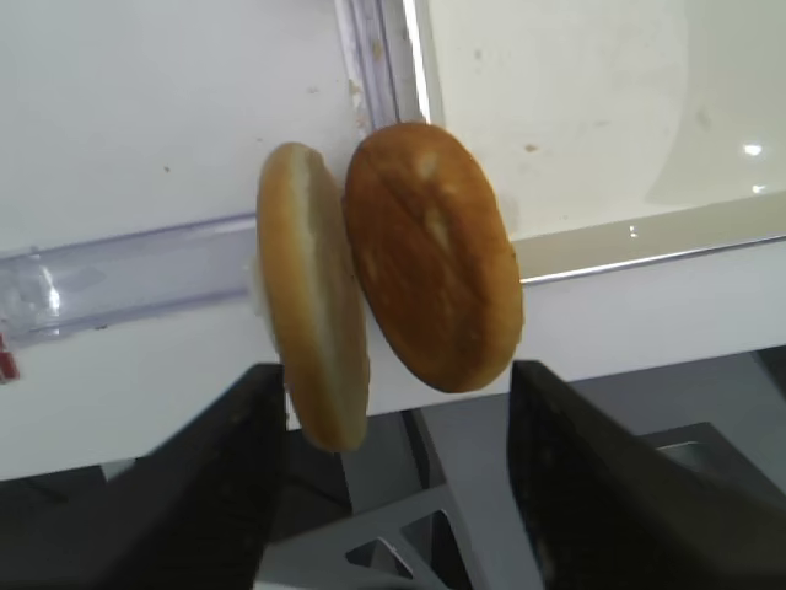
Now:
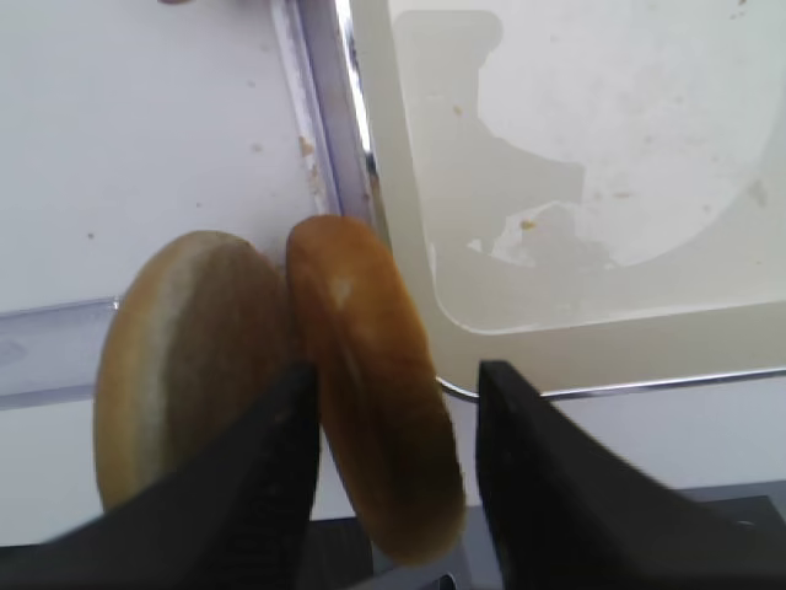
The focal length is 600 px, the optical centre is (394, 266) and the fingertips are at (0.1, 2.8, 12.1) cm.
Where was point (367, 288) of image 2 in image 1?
[448, 161]
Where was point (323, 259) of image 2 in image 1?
[407, 147]
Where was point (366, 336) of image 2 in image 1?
[453, 192]
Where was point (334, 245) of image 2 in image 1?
[415, 136]
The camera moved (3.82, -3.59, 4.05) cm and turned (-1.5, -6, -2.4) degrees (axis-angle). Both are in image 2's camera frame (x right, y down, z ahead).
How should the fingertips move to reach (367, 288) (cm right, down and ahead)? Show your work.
In image 1: (448, 161)
Lens distortion: small
Without the rotation = (448, 161) rotated by (1.5, 6, 2.4) degrees = (517, 147)
Shift in x = 517 - 367 = 150 px
Pixels from centre = 517 - 394 = 123 px
Depth = (focal length · move right - pixels from centre · move ahead) / shift = (600 · 3.82 - 123 · 4.05) / 150 = (2292 - 498.15) / 150 = 1793.85 / 150 = 12.0 cm
Right of the camera = (x - centre x) · depth / focal length = (367 - 394) · 12.0 / 600 = -0.5 cm
Down from the camera = (y - centre y) · depth / focal length = (288 - 266) · 12.0 / 600 = 0.4 cm
From the fingertips = (right, down, depth) - fingertips = (-0.5, 0.4, 12.0) - (0.1, 2.8, 12.1) = (-0.6, -2.4, -0.1) cm
Would closing now pinch that exact spot? no
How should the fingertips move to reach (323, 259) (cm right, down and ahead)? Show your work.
In image 1: (407, 147)
Lens distortion: small
Without the rotation = (407, 147) rotated by (1.5, 6, 2.4) degrees = (476, 132)
Shift in x = 476 - 323 = 153 px
Pixels from centre = 476 - 394 = 82 px
Depth = (focal length · move right - pixels from centre · move ahead) / shift = (600 · 3.82 - 82 · 4.05) / 153 = (2292 - 332.1) / 153 = 1959.9 / 153 = 12.8 cm
Right of the camera = (x - centre x) · depth / focal length = (323 - 394) · 12.8 / 600 = -1.5 cm
Down from the camera = (y - centre y) · depth / focal length = (259 - 266) · 12.8 / 600 = -0.1 cm
From the fingertips = (right, down, depth) - fingertips = (-1.5, -0.1, 12.8) - (0.1, 2.8, 12.1) = (-1.6, -2.9, 0.7) cm
Would closing now pinch that exact spot? no
